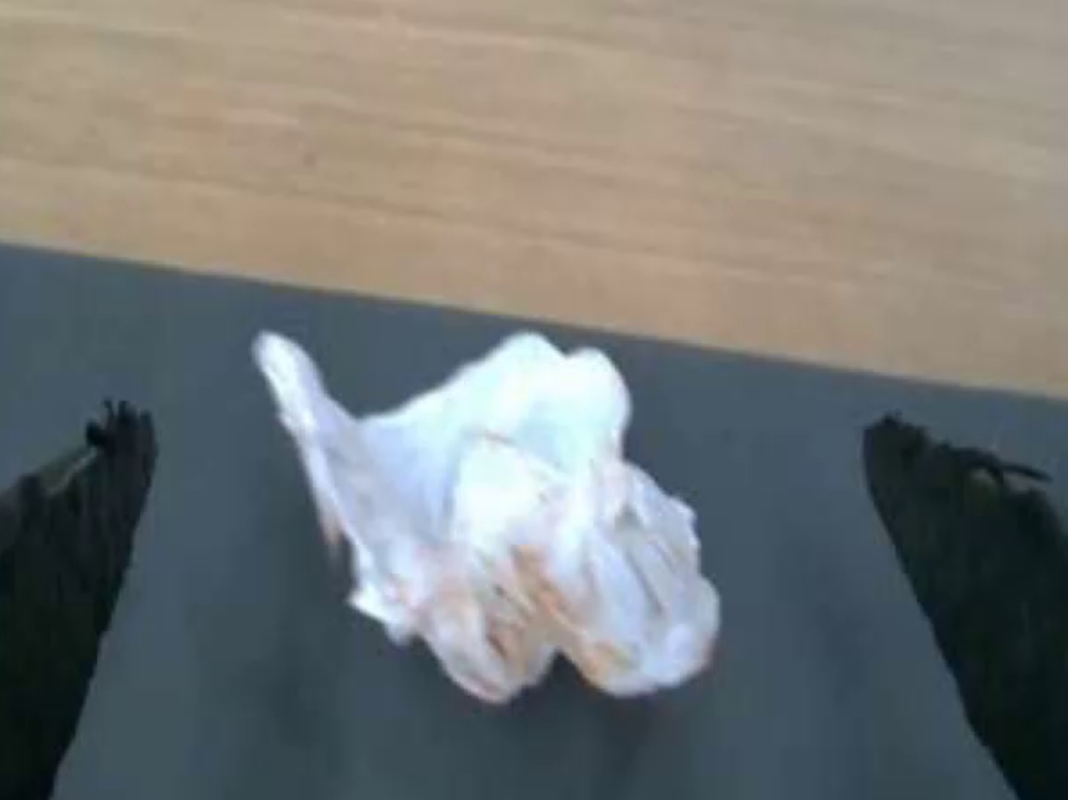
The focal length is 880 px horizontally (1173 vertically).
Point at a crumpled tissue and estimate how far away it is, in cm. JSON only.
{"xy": [498, 533], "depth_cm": 16.0}
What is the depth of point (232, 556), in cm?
17.3
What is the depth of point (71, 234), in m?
0.21
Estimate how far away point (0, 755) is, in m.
0.09
